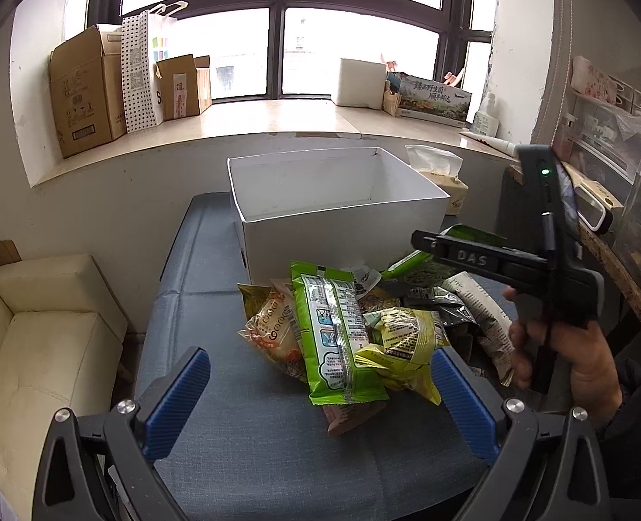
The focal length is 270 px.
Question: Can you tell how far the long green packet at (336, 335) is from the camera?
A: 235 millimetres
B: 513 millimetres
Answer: A

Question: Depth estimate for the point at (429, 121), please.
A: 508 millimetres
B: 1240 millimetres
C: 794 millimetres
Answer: C

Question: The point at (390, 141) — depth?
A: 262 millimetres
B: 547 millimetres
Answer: B

